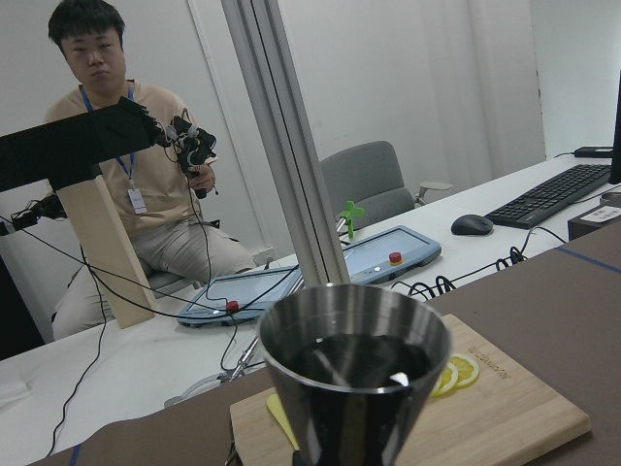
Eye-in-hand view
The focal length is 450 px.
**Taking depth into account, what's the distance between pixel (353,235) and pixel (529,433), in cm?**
That's roughly 92 centimeters.

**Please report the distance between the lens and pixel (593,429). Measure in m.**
Somewhere near 0.42 meters.

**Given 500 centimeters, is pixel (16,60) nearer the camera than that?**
yes

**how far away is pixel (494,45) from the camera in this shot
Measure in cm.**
Roughly 230 centimeters.

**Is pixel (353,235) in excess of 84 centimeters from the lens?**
yes

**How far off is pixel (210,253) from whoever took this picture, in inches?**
58 inches, roughly.

